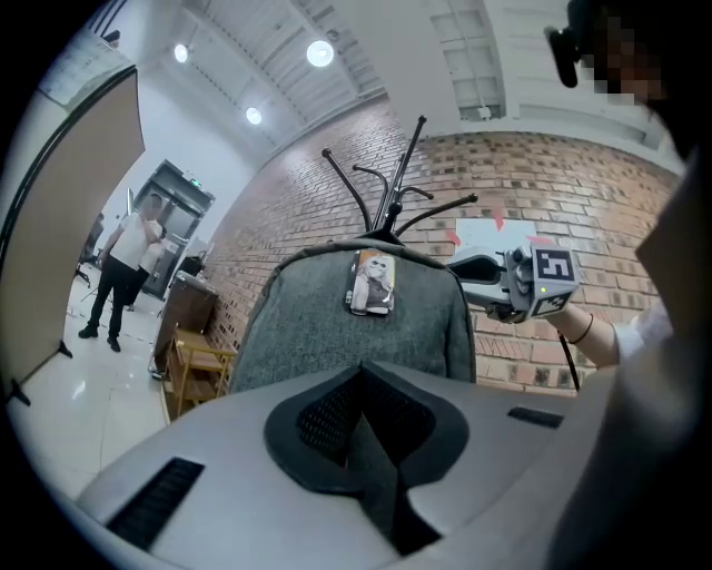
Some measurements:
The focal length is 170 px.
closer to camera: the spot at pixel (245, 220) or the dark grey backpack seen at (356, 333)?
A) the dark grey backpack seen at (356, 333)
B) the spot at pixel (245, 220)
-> A)
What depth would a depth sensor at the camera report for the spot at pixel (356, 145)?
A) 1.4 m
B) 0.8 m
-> A)
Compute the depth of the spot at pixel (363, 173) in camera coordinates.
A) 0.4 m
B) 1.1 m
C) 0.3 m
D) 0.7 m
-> B)
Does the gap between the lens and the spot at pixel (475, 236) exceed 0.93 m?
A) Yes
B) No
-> B)
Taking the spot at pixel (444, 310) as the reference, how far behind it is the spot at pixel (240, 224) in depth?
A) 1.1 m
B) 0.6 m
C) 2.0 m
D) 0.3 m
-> C)
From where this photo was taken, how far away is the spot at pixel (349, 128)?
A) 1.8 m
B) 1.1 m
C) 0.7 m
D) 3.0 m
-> A)
